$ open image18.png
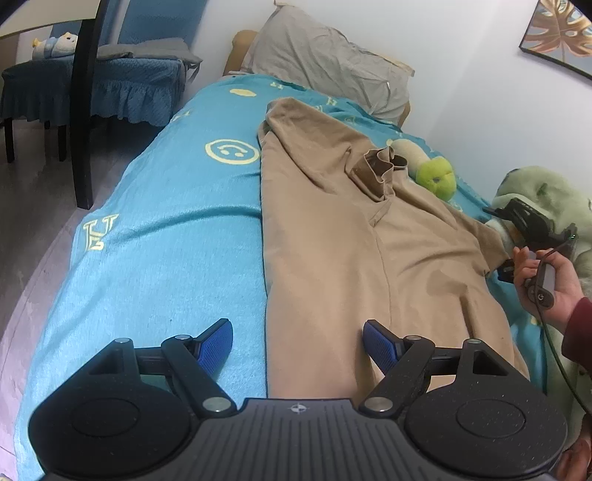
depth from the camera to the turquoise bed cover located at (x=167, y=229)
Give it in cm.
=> approximately 21 centimetres
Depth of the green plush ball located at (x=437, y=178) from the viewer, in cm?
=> approximately 57 centimetres
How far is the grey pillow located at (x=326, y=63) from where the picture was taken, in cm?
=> approximately 85 centimetres
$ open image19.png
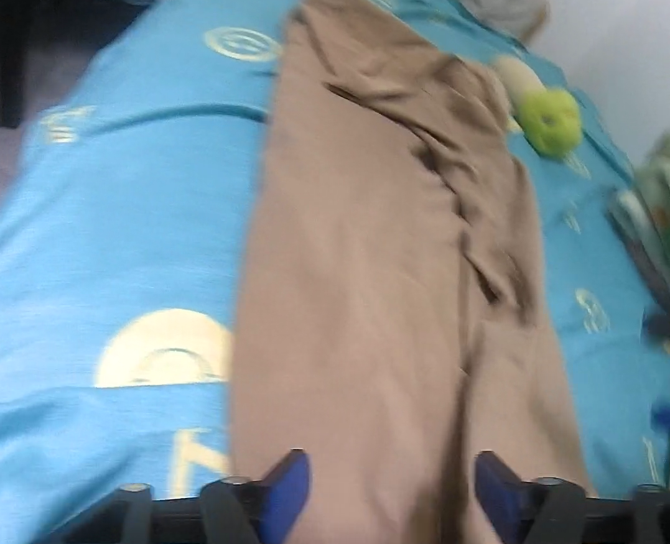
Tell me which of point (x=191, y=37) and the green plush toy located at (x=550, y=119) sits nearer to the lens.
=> point (x=191, y=37)
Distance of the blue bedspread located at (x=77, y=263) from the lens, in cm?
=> approximately 22 centimetres
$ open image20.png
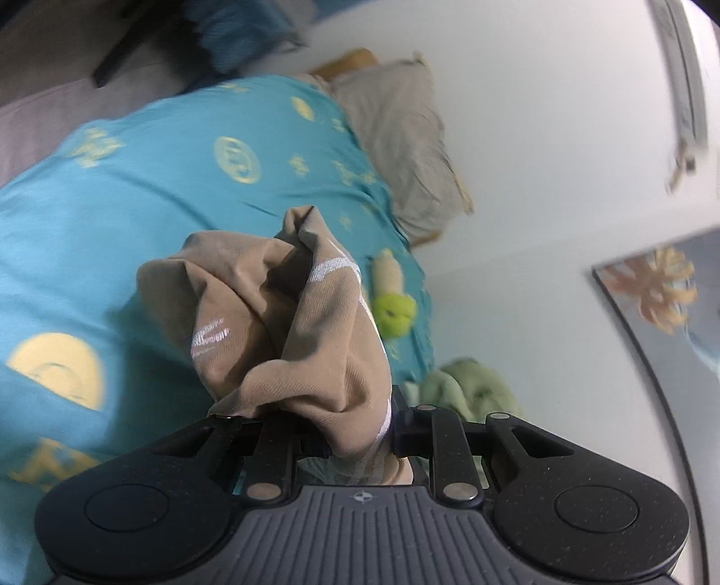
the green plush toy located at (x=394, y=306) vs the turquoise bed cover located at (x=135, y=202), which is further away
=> the green plush toy
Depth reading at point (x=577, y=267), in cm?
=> approximately 128 centimetres
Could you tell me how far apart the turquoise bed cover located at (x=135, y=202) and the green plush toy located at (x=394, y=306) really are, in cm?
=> approximately 58 centimetres
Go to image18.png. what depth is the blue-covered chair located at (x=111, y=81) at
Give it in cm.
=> approximately 63 centimetres
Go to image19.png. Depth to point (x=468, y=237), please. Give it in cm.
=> approximately 35 centimetres
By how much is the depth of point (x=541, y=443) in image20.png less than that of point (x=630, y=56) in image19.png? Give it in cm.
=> 102 centimetres
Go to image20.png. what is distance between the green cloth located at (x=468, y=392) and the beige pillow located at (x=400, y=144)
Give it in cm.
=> approximately 83 centimetres
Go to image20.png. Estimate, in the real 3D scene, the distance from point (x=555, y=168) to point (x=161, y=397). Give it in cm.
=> approximately 159 centimetres
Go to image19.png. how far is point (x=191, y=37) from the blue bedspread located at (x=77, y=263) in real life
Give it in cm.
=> approximately 30 centimetres
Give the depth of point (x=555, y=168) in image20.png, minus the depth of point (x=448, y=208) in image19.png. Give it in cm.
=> 84 centimetres
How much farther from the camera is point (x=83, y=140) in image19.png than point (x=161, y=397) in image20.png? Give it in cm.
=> 6 centimetres
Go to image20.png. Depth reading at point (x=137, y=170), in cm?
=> approximately 24 centimetres
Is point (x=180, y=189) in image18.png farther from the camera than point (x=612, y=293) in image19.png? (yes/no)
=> no
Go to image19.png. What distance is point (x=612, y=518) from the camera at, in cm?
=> approximately 7 centimetres
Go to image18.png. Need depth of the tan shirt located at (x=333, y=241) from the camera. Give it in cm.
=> approximately 26 centimetres
